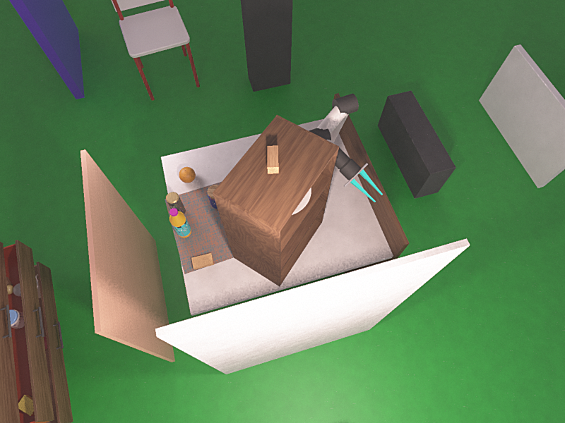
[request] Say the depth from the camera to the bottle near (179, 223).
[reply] ~153 cm.
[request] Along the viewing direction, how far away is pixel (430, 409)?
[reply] ~216 cm.
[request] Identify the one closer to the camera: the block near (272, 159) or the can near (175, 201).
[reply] The block.
